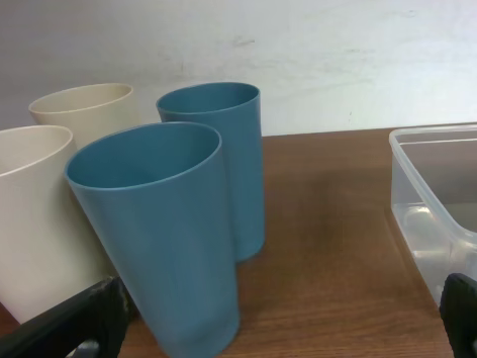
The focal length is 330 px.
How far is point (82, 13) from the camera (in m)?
0.535
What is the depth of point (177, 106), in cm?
31.9
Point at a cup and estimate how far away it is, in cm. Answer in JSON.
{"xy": [162, 191], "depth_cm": 17.1}
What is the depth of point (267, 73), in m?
0.589
